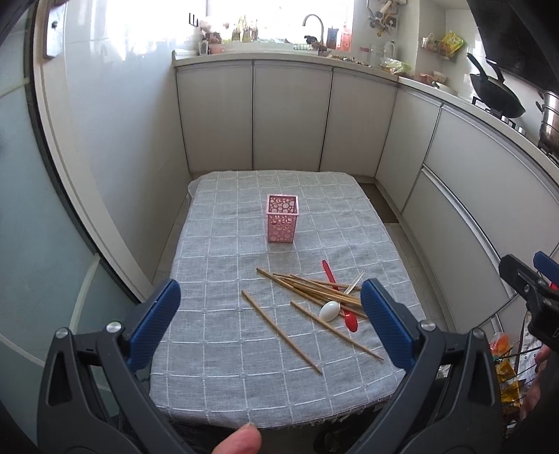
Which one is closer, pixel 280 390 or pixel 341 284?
pixel 280 390

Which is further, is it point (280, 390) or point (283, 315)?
point (283, 315)

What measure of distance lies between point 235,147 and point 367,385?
1145 mm

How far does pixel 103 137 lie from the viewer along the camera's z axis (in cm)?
42.6

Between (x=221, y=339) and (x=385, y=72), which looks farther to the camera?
(x=385, y=72)

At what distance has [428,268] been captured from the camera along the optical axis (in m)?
0.78

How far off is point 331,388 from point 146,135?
3.013ft

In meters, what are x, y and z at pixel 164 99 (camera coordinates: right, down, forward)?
(-0.454, -0.527, 0.760)

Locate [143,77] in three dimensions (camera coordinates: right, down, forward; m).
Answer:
(-0.451, -0.512, 0.552)

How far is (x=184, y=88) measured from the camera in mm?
867

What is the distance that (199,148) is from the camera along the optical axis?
110.3cm

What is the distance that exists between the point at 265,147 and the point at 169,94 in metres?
0.58

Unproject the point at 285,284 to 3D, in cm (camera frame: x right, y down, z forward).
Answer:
(3.5, 13.7, 44.5)

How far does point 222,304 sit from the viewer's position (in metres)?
0.41

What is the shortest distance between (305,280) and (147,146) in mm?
716

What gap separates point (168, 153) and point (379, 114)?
3.638 ft

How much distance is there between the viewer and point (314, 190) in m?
0.71

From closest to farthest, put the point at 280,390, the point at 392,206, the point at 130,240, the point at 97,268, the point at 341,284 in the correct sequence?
1. the point at 280,390
2. the point at 97,268
3. the point at 341,284
4. the point at 130,240
5. the point at 392,206

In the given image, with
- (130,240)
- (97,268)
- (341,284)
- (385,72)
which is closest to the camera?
(97,268)

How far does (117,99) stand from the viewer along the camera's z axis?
1.467 ft

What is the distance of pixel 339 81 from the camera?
2.866ft

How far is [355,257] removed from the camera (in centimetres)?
50.5

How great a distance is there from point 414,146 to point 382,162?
335 millimetres
